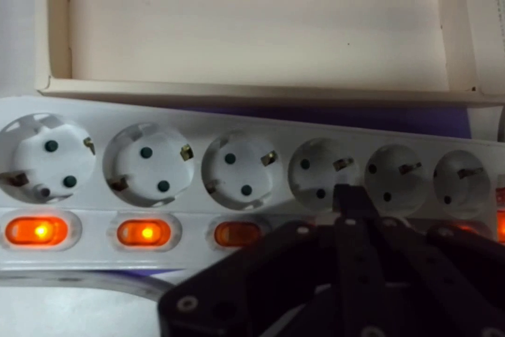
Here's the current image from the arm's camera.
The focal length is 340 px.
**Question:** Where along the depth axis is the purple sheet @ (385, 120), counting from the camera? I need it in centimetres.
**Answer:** About 23.3 centimetres from the camera.

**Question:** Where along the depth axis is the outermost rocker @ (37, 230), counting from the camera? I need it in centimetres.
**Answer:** About 14.2 centimetres from the camera.

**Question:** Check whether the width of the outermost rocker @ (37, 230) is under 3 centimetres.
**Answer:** yes

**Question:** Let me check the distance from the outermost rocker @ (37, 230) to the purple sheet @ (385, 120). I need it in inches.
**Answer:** My estimate is 7.9 inches.

